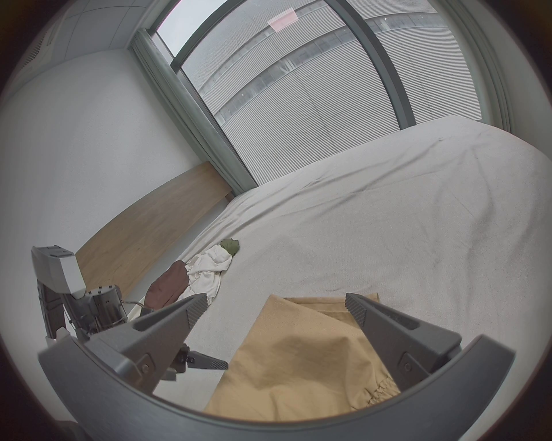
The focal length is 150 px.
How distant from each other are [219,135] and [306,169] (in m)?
0.845

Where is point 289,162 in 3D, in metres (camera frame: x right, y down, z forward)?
(0.117, -0.500, 1.225)

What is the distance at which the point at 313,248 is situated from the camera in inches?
13.51

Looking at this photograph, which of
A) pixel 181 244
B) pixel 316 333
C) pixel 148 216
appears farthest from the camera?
pixel 181 244

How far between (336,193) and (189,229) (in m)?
1.063

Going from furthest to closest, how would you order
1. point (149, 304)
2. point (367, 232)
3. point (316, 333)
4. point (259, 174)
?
point (259, 174)
point (149, 304)
point (367, 232)
point (316, 333)

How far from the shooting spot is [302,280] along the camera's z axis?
0.942 ft

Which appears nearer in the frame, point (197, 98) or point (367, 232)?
point (367, 232)

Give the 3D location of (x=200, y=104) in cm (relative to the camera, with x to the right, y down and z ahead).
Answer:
(-70.5, -109.7, 108.1)

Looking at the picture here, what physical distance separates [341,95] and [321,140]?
0.370m

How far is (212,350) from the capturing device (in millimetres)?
240

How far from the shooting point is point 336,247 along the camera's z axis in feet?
0.999

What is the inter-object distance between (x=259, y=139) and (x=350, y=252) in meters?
1.238

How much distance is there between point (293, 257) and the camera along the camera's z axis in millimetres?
358

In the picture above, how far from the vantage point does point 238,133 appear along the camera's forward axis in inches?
48.09

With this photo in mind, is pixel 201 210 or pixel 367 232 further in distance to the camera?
pixel 201 210

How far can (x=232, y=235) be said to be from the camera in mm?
686

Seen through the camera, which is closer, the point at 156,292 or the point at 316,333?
the point at 316,333

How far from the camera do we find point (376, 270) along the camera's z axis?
8.29 inches

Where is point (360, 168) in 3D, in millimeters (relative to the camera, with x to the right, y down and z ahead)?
(345, -212, 531)

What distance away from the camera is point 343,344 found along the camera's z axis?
12.3cm

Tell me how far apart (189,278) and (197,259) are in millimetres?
89

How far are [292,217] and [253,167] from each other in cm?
102.9
